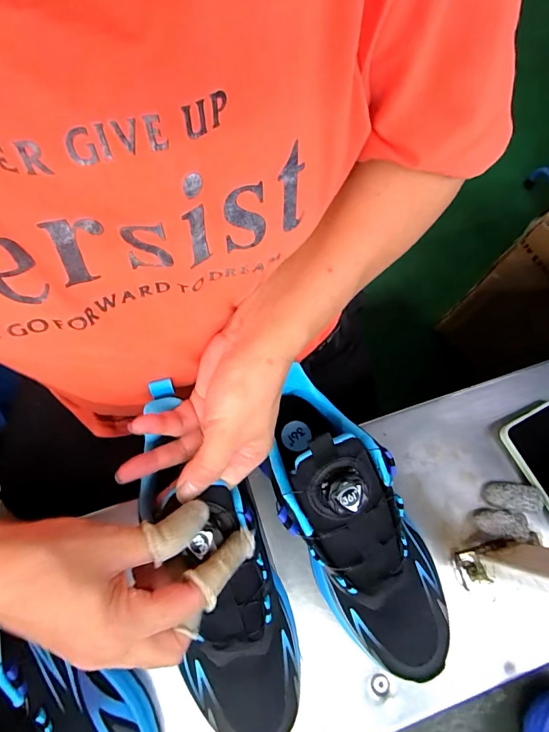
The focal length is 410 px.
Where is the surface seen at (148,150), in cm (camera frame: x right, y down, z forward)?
(-4.3, -7.4, 14.2)

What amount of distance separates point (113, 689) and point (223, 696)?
0.085 m

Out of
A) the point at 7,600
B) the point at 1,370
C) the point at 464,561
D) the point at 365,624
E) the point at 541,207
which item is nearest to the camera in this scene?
the point at 7,600

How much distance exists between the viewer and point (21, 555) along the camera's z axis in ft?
0.642

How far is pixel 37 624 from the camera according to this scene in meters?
0.191

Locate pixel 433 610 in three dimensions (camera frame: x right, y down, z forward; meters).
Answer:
(0.122, 0.187, 0.313)

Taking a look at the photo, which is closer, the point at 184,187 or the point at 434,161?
the point at 184,187

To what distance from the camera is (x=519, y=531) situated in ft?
1.201

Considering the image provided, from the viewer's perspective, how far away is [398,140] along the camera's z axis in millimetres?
233

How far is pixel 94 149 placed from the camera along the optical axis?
0.138 metres

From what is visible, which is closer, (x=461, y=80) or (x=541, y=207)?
(x=461, y=80)

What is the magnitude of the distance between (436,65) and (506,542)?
0.382 metres

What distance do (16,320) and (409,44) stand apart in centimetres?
21.2

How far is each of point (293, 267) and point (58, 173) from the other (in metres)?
0.151

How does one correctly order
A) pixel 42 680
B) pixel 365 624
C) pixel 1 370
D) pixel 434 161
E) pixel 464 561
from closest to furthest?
pixel 434 161
pixel 42 680
pixel 365 624
pixel 464 561
pixel 1 370

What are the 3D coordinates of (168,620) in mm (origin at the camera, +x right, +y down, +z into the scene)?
(-55, 134, 215)

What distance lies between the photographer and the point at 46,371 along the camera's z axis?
26.0 centimetres

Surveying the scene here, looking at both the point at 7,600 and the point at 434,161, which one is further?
the point at 434,161

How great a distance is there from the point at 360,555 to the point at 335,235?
0.214 m

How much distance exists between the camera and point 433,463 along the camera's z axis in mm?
394

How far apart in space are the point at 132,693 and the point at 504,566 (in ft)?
1.014

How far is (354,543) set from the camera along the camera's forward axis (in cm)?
28.1

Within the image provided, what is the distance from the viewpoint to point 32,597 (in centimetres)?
19.1
